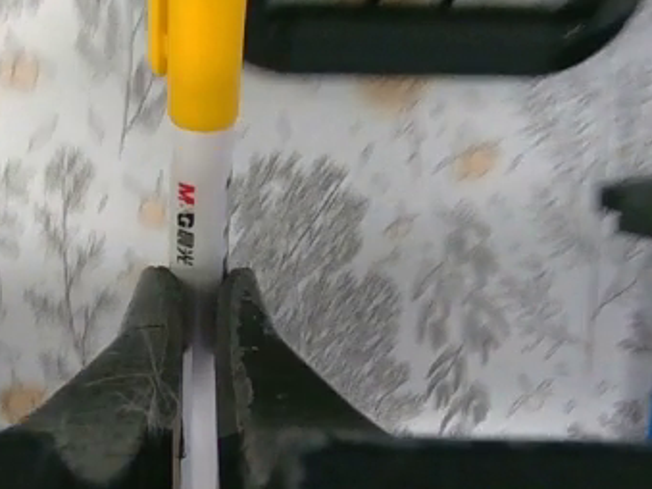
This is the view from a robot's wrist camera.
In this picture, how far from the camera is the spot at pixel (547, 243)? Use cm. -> 33.5 centimetres
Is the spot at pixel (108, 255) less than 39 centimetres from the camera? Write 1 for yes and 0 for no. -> 1
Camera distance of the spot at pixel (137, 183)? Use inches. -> 11.4 inches
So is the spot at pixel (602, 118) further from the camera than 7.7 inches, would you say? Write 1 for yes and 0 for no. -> 1
